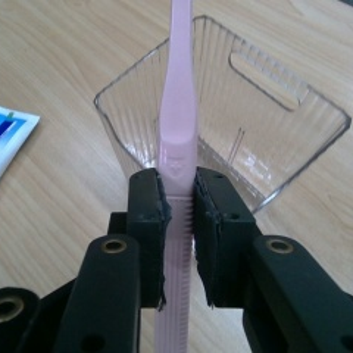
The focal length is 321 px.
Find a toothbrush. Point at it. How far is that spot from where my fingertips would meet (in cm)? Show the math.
Where the fingertips would meet: pixel (173, 195), depth ≈ 11.2 cm
Toothbrush: pixel (178, 110), depth ≈ 9.8 cm
Ahead = object depth − fingertip depth = 9.8 − 11.2 = -1.4 cm
Right of the fingertips ≈ 0.1 cm
Down from the fingertips ≈ -2.6 cm
Total distance = √(ahead² + right² + down²) = √((-1.4)² + 0.1² + (-2.6)²) = 3.0 cm
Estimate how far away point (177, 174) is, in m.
0.10
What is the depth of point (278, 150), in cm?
21.9
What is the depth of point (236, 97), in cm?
22.3
